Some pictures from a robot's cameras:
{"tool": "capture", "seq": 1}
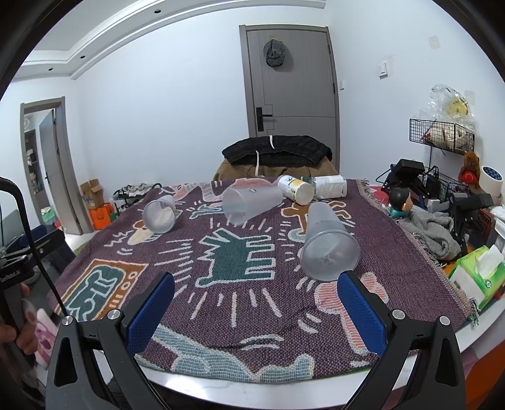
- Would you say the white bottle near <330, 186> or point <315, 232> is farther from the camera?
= white bottle near <330, 186>
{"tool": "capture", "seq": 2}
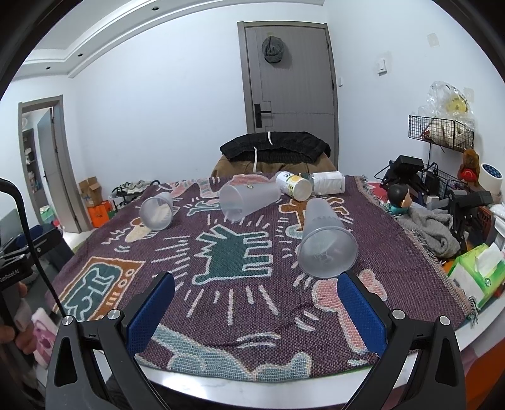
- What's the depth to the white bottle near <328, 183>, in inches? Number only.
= 20.0
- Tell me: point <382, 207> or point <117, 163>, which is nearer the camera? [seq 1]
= point <382, 207>
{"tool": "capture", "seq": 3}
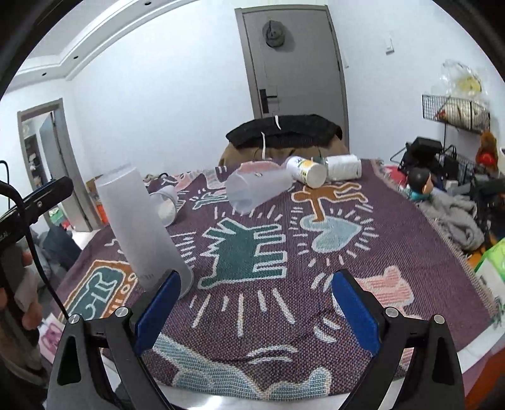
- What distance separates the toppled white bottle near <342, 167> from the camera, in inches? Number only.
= 17.7
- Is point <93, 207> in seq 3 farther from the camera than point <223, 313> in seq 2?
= yes
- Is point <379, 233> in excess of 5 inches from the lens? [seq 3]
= yes
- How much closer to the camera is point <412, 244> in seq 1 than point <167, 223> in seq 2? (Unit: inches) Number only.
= 6.2
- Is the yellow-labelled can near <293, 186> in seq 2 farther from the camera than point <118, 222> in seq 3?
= yes
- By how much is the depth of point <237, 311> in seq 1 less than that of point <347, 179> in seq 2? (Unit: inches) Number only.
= 13.7
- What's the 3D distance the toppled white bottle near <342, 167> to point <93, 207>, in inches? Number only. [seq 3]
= 117.5
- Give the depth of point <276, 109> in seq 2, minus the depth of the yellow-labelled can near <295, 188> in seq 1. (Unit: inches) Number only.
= 42.9
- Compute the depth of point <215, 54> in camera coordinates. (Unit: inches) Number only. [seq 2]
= 52.2
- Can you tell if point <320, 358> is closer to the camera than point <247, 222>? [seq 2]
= yes
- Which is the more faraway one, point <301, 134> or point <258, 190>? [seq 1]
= point <301, 134>
